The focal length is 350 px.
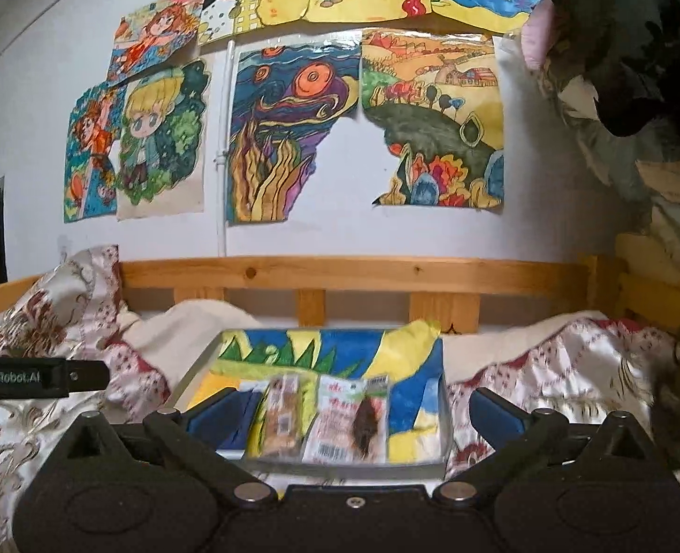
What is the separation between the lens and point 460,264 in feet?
1.733

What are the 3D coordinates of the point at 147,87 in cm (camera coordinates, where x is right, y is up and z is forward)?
(-45.1, 45.2, 64.5)

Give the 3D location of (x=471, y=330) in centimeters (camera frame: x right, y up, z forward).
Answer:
(21.5, -8.6, 54.0)

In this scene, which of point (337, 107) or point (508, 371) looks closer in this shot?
point (508, 371)

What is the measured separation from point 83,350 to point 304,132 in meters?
0.530

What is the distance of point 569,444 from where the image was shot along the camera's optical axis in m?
0.068

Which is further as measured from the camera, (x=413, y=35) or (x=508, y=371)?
(x=413, y=35)

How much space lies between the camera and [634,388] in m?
0.224

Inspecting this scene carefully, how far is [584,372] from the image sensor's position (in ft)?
1.029

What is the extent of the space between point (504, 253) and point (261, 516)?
0.618 metres

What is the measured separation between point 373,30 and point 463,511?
2.387 feet

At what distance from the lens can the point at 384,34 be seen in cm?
55.4

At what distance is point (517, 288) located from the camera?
20.40 inches

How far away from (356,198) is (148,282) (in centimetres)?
44.1

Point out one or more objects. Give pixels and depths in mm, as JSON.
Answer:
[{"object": "white packet", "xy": [352, 421], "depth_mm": 375}, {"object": "tray", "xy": [439, 404], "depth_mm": 370}]

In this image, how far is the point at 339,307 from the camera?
0.584 meters

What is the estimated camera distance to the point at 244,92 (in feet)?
2.012

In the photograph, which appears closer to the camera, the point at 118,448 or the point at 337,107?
the point at 118,448
